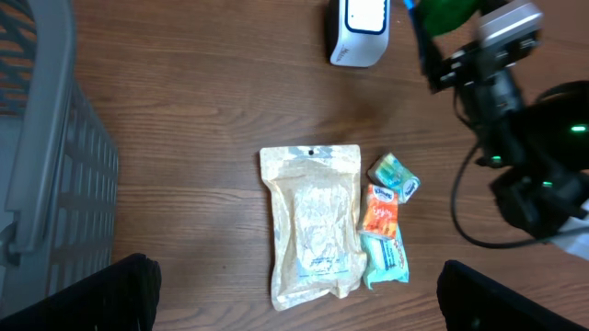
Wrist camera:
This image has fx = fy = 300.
How far does the small orange carton extend at its longest? Use a full sentence.
End to end, the small orange carton spans about 7.6 cm.

Find the true width of the small orange carton. Use a full sentence.
To grasp the small orange carton, the gripper must open about 5.0 cm.

